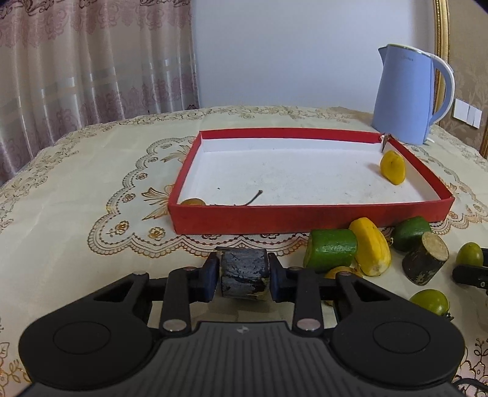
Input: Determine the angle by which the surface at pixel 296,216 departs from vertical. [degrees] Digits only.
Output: 3
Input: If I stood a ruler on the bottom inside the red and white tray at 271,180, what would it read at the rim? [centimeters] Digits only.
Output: 3
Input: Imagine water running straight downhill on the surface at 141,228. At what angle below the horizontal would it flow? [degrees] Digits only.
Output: 0
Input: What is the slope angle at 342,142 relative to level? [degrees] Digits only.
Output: 70
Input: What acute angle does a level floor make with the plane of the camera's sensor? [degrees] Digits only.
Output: 54
